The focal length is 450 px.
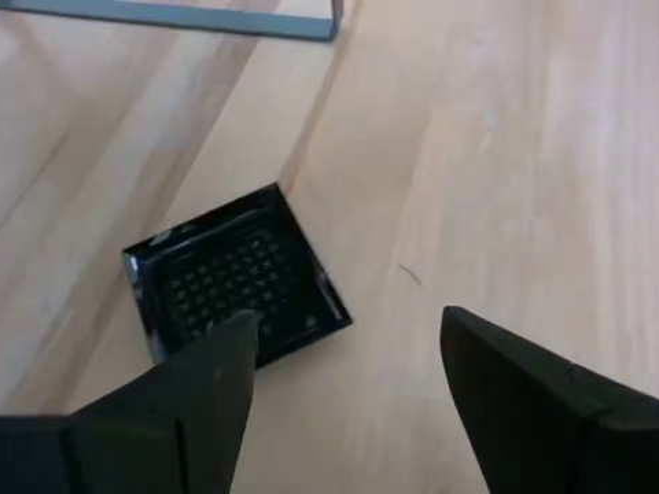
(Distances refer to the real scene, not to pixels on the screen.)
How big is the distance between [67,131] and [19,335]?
4.20 inches

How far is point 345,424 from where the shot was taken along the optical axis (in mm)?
142

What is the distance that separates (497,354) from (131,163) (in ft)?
0.592

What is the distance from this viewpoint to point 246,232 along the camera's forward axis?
0.167 metres

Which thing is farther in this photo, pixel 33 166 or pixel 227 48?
pixel 227 48

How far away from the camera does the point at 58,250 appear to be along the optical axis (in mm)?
180

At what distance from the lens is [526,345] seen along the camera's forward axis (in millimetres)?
85

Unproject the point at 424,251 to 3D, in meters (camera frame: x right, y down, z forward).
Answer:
(0.036, 0.002, 0.170)

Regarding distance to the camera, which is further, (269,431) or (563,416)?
(269,431)

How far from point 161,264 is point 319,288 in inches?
2.37

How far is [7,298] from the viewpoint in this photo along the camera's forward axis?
0.171m

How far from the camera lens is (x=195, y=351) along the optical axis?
7.8 cm

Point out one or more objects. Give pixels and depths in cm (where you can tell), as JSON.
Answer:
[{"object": "grey perforated panel", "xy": [165, 11]}, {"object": "square plate", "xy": [235, 287], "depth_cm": 15.8}, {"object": "bare wooden table", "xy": [575, 163], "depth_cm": 18.5}]

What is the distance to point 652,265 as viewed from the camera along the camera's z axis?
162 millimetres

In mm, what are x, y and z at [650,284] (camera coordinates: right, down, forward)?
(110, 13, 158)

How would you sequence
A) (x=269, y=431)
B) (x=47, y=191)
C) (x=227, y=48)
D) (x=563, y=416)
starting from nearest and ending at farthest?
(x=563, y=416), (x=269, y=431), (x=47, y=191), (x=227, y=48)

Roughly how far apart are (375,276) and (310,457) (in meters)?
0.066

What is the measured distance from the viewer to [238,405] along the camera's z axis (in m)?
0.085
